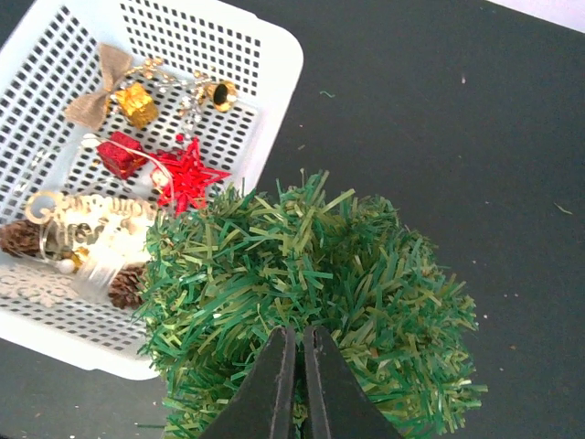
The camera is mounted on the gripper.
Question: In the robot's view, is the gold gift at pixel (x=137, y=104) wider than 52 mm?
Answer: No.

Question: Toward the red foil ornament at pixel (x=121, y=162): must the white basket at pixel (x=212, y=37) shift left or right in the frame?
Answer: left

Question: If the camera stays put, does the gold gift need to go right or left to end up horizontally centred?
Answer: right

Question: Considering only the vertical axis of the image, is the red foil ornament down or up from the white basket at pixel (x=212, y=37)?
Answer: down

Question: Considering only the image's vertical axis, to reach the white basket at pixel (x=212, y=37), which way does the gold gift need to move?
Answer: up

